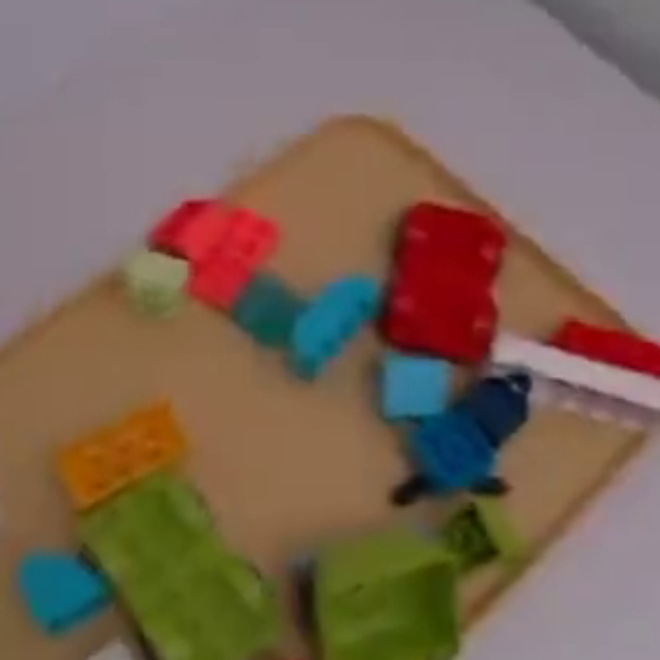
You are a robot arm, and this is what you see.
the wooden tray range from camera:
48 centimeters
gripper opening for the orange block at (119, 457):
3 centimeters
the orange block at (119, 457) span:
6 centimeters
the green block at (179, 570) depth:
42 centimeters
